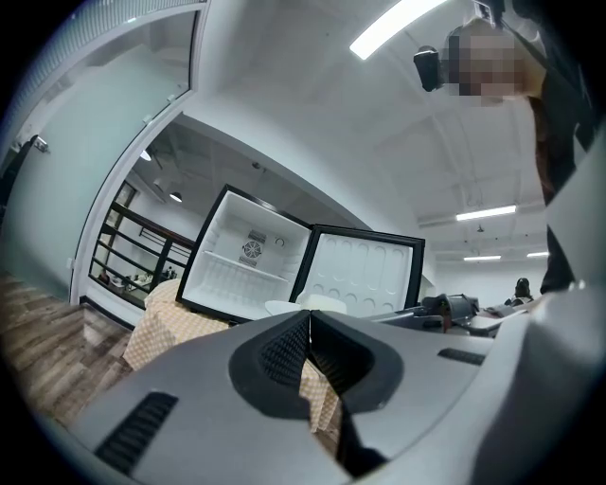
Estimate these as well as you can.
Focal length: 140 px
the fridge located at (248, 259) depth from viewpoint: 27.1 in.
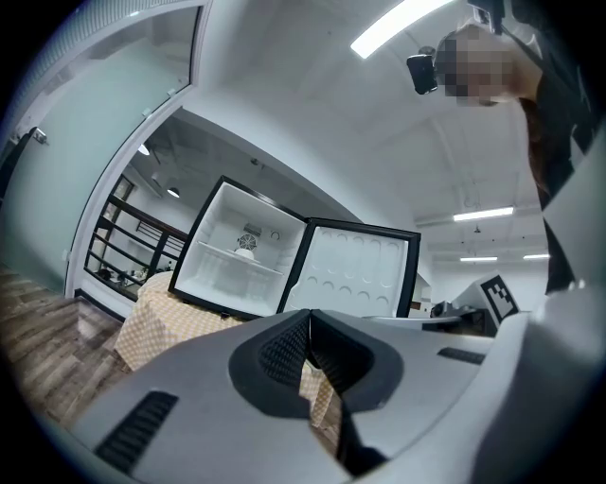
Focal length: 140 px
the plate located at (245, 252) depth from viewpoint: 22.1 in.
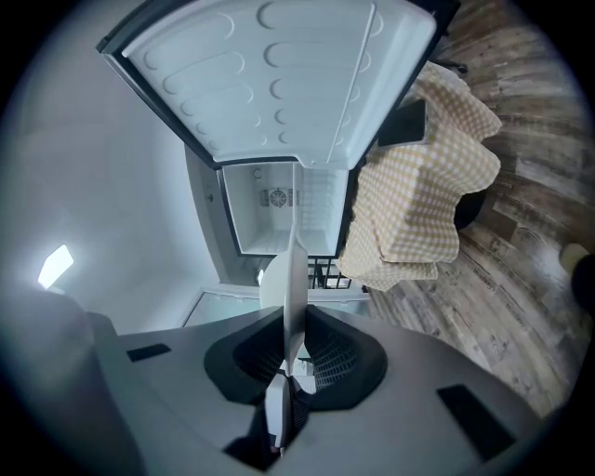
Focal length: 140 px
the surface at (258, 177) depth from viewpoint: 24.6 in.
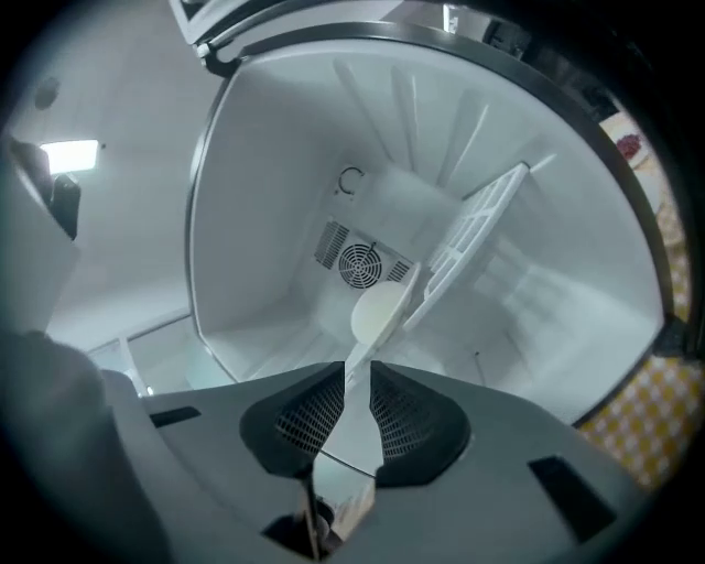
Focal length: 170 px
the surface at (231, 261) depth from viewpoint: 8.3 in.
